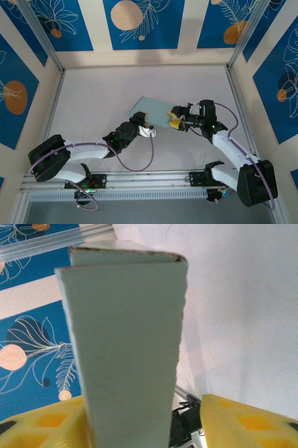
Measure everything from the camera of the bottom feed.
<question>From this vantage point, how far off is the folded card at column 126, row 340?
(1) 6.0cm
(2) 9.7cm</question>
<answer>1</answer>
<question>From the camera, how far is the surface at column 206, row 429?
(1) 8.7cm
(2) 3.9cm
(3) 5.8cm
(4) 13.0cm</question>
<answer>1</answer>
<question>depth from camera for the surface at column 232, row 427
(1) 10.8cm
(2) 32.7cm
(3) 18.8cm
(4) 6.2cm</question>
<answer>4</answer>
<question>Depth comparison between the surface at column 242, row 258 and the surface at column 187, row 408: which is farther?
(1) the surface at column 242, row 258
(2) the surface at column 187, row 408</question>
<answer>2</answer>
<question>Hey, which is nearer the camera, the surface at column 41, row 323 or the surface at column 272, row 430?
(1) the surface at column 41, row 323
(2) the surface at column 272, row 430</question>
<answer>2</answer>
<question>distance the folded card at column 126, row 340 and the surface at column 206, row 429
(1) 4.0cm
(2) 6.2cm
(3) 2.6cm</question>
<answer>2</answer>
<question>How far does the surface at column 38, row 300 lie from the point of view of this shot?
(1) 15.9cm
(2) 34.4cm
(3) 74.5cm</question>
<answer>3</answer>
